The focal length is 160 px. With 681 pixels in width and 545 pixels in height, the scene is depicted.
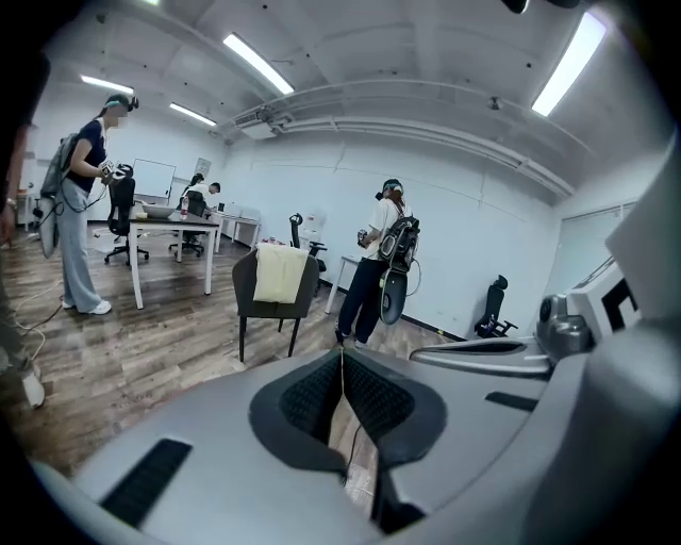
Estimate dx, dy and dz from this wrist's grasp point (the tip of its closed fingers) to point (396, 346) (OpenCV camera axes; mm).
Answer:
(579, 742, 1463)

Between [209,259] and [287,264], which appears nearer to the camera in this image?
[287,264]

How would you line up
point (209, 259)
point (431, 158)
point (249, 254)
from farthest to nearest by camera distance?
point (431, 158)
point (209, 259)
point (249, 254)

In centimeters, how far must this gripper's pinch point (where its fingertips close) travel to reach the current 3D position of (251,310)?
77.1

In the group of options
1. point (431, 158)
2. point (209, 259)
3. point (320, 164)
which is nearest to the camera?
point (209, 259)

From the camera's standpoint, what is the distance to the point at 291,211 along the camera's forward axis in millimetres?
2963

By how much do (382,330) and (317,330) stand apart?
2.646 ft

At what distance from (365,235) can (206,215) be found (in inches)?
110.77

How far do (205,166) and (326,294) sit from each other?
5.098 meters

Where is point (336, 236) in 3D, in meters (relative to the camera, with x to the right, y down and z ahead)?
(-0.074, -0.591, 2.651)

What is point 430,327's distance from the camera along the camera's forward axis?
218.1 cm

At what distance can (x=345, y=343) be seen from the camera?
142.0cm

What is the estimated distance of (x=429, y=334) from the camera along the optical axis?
2047mm

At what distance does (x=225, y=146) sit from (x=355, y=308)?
5917 millimetres

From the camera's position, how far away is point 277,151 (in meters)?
3.070

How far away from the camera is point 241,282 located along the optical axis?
25.53 inches

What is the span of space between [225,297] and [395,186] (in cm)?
196.0

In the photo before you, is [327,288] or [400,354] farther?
[327,288]

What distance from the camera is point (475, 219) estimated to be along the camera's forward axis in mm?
1854

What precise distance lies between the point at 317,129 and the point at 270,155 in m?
1.533

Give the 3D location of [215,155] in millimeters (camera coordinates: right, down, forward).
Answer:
(-3727, -3450, 3410)

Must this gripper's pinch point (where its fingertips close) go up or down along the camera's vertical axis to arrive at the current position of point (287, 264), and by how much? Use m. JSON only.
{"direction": "up", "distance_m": 0.084}

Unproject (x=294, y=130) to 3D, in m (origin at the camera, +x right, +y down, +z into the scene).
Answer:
(-0.899, -2.717, 2.422)

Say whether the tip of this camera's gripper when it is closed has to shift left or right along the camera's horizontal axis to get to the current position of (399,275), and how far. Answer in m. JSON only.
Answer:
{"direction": "right", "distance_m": 0.451}

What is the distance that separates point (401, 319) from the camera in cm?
229.6

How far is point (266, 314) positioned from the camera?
774 millimetres

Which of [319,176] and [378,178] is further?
[319,176]
